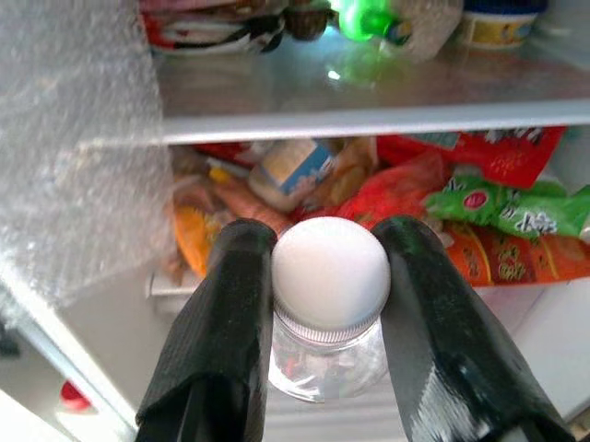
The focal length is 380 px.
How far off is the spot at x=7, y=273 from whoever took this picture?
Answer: 23.0 centimeters, roughly.
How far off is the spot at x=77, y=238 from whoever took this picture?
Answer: 26.0 centimeters, roughly.
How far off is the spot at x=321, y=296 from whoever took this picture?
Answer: 8.1 centimeters, roughly.
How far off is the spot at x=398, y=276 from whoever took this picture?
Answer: 8.0 centimeters, roughly.
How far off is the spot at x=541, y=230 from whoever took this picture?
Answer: 42.2 centimeters, roughly.
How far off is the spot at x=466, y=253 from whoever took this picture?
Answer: 45.8 centimeters, roughly.
